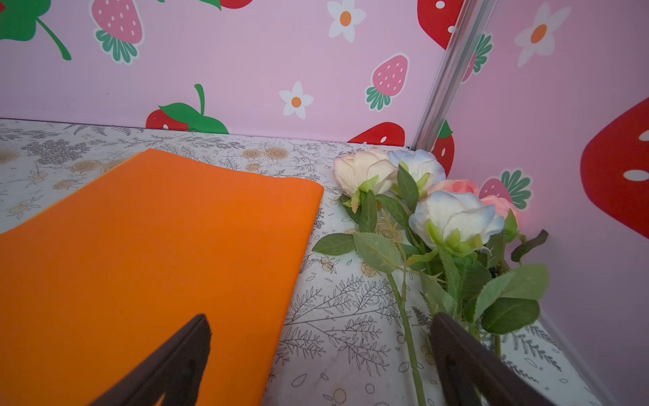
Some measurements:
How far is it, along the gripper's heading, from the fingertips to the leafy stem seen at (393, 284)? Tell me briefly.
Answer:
It's 9.1 cm.
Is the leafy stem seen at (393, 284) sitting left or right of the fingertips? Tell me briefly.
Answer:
That's right.
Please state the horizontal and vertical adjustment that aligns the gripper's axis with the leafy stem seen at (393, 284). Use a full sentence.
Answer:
Move the gripper 6.9 cm to the right and 7.3 cm down.
